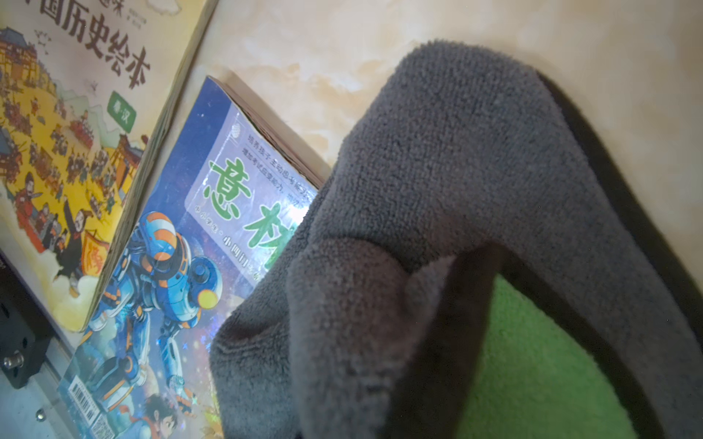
<question>From where the camera stands, is the spot at pixel (95, 377) or the spot at pixel (273, 181) closer?</question>
<answer>spot at pixel (273, 181)</answer>
<question>Distance between the spot at pixel (201, 167) and the spot at pixel (340, 67) please
I need it in cm. Just the number.</question>
<answer>8.7</answer>
<question>What is the direct line distance between the spot at pixel (601, 147) and the spot at pixel (628, 212), in cm? Just the number.</question>
<answer>2.2</answer>
<question>How far off is the spot at pixel (633, 365) from whoever took this picture, in cm? Just the number.</question>
<answer>7.3</answer>
<question>Which is more close to camera, the spot at pixel (340, 67) or the spot at pixel (201, 167)?</question>
<answer>spot at pixel (340, 67)</answer>
<question>What distance separates the spot at pixel (601, 147) from the camera, in cm? Just the number.</question>
<answer>8.4</answer>
<question>Looking at this photo, what's the depth of the spot at pixel (628, 212), in cm? Just the number.</question>
<answer>7.8</answer>
<question>Distance from the spot at pixel (95, 377) to the spot at pixel (633, 365), in cm? Just the number.</question>
<answer>30.4</answer>
